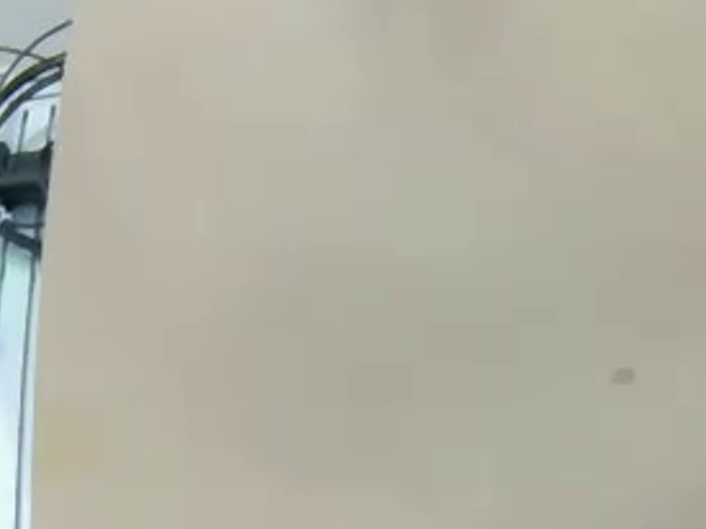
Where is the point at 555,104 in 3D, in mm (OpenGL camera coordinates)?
(147, 122, -676)

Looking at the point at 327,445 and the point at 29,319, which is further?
the point at 29,319

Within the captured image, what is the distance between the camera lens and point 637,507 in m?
0.487

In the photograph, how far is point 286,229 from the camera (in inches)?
24.10

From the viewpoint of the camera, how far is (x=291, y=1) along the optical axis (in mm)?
759

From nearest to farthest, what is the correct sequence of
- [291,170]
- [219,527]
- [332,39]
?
[219,527], [291,170], [332,39]

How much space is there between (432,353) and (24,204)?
45.0cm

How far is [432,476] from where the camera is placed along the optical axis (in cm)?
50.5

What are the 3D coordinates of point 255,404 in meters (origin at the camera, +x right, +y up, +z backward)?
(-0.057, -0.080, -0.535)

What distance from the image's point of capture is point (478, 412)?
52.7 cm

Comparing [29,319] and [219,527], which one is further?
[29,319]

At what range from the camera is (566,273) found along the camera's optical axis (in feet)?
1.915

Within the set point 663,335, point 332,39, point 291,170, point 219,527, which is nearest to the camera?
point 219,527

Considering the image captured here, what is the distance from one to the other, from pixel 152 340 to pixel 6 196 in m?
0.335

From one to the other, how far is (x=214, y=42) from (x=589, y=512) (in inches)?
18.34

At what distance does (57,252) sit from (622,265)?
0.373 meters

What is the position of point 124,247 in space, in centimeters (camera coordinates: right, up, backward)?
(-15.2, 1.4, -60.9)

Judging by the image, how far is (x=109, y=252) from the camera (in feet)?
1.995

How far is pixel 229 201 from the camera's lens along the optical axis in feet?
2.065

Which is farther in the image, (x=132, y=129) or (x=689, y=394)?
(x=132, y=129)

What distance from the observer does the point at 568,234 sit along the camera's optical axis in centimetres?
60.2

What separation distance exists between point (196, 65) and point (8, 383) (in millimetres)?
295

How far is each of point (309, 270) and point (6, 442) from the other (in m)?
0.298
